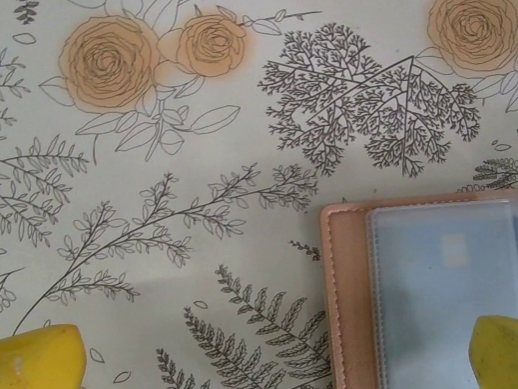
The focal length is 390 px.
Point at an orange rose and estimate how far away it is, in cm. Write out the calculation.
Pixel: (109, 59)
Edges: (59, 62), (158, 64)
Size in the image = √((158 − 59)² + (64 − 62)²) = 99 px
Real size ≈ 4.0 cm
Distance from the camera = focal length × real size / size in the image = 390 × 4.0 / 99 = 15.8 cm
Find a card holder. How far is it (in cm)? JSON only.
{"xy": [419, 266], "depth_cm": 13.6}
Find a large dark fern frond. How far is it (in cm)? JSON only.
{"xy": [24, 12], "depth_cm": 15.6}
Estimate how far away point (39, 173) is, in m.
0.150
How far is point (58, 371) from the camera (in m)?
0.085
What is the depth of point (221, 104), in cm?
15.2
